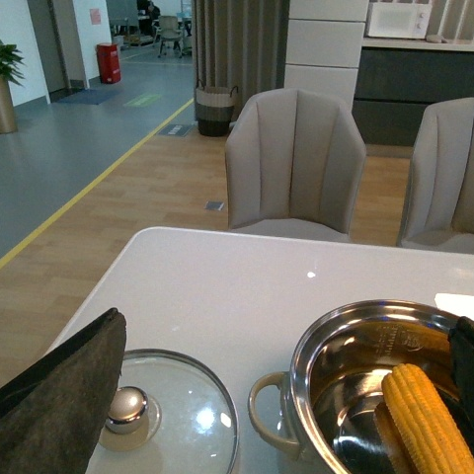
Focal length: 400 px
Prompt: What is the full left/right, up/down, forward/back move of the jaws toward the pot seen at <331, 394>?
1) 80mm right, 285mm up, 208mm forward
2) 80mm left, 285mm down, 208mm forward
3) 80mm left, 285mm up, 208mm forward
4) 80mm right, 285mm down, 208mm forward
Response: 4

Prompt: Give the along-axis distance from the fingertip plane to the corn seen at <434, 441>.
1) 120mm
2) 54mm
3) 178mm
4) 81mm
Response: 1

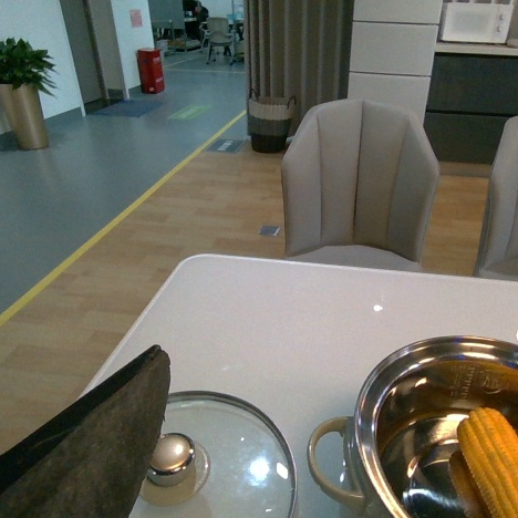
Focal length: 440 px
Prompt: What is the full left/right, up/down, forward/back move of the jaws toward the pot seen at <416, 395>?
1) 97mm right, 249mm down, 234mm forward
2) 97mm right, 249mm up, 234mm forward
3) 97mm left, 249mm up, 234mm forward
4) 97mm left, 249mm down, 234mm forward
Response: 1

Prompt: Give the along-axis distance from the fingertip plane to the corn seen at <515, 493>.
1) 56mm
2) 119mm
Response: 2

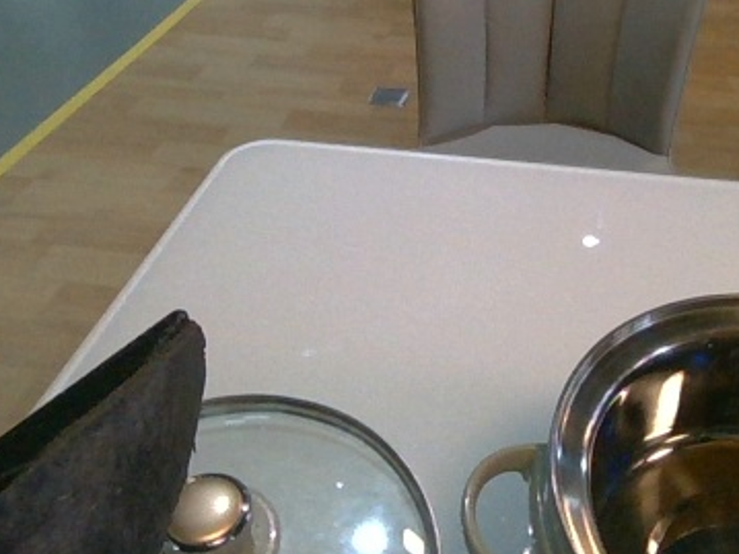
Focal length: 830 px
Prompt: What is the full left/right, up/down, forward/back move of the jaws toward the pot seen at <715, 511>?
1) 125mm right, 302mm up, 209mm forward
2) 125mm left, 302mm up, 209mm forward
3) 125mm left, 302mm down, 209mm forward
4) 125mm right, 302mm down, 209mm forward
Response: 4

